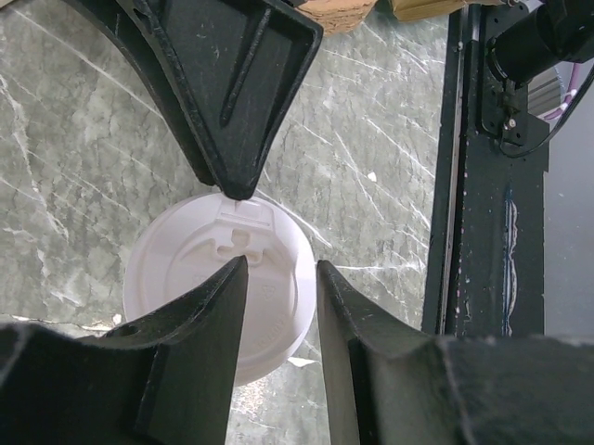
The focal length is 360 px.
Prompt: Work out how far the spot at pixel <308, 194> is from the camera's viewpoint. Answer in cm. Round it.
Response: about 32 centimeters

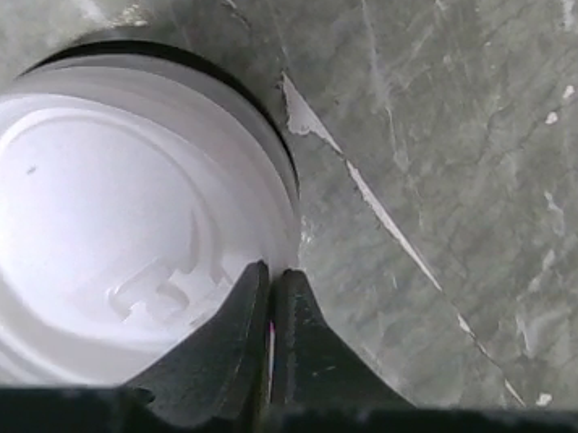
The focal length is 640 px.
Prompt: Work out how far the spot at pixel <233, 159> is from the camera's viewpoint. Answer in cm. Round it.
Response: about 15 centimeters

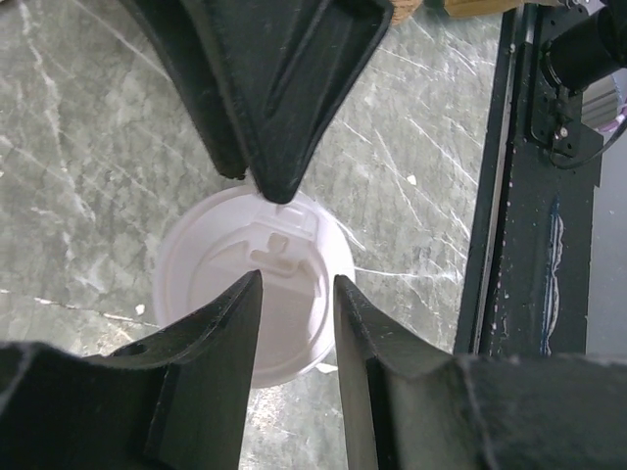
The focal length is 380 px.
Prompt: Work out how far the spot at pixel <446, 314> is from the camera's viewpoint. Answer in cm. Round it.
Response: about 34 centimeters

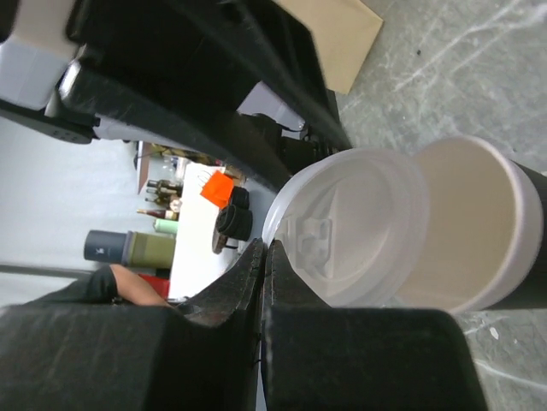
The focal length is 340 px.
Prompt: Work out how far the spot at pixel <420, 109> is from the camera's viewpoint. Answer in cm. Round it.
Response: about 35 centimeters

